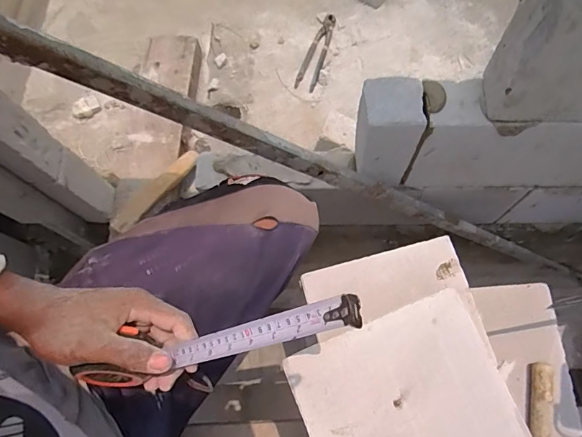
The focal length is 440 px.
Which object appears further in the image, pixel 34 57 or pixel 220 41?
pixel 220 41

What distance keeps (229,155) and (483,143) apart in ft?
1.38

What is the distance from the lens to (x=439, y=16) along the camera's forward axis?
1135 mm

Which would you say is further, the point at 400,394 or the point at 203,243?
the point at 203,243

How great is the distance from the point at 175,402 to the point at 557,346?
623 millimetres

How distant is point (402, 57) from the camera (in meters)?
1.11

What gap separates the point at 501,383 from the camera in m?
0.41

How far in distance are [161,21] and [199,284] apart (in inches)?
38.45

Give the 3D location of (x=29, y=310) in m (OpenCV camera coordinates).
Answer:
(-0.210, 0.075, 0.367)

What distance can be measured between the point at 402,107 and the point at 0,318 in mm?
493

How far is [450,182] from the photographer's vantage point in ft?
2.40

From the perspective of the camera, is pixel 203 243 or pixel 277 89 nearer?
pixel 203 243

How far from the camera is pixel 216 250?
485 millimetres

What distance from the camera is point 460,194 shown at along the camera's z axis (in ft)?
2.53

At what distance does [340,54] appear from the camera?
1.11 meters

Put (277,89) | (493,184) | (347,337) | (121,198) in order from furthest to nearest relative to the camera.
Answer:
1. (277,89)
2. (121,198)
3. (493,184)
4. (347,337)

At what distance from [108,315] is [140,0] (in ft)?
3.55

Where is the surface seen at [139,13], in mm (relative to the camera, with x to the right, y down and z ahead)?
(-389, -528, 1218)

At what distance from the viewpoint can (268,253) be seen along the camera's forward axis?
49.9 cm

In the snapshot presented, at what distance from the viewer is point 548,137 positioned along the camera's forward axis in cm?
58.5

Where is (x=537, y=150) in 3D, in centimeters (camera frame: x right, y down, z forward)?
(36.2, -10.0, 62.1)

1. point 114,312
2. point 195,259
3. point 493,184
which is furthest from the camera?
point 493,184

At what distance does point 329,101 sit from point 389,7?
1.028 feet
